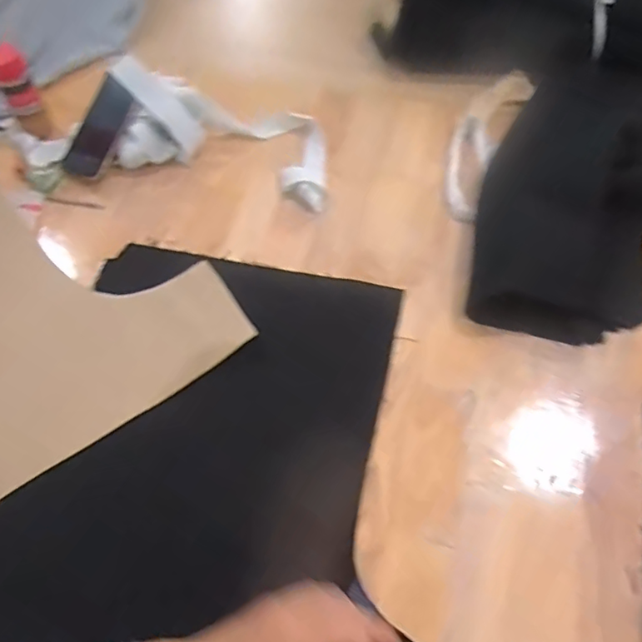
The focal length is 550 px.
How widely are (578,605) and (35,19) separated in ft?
3.10

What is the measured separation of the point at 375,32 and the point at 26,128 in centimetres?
50.9

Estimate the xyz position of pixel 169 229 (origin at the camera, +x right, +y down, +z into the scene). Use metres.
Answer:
(-0.176, -0.106, 0.631)

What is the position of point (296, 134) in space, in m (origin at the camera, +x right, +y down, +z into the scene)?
(-0.033, -0.238, 0.714)

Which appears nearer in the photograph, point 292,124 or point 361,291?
point 361,291

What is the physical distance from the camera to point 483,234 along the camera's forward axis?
0.60 meters

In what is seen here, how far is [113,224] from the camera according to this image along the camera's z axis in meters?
0.63

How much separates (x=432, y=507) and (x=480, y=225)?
31.2 cm

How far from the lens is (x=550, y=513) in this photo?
47.0cm

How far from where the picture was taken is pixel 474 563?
17.72 inches

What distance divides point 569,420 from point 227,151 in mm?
499

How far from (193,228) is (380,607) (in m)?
0.44

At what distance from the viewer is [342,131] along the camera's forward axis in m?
0.72

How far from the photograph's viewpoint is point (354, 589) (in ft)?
1.46

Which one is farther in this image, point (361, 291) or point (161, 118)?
point (161, 118)

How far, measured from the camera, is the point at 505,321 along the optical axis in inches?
22.38

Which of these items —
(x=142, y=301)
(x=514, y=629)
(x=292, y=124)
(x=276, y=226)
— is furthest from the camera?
(x=292, y=124)

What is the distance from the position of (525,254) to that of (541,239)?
0.02 meters

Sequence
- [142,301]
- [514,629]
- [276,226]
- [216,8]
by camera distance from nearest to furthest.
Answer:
[514,629] < [142,301] < [276,226] < [216,8]

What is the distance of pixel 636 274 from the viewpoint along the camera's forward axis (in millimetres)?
586

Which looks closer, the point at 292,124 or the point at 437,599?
the point at 437,599

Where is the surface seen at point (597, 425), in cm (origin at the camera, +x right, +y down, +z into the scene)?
(25.2, 9.7, 51.1)

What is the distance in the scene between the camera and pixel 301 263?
0.62 metres
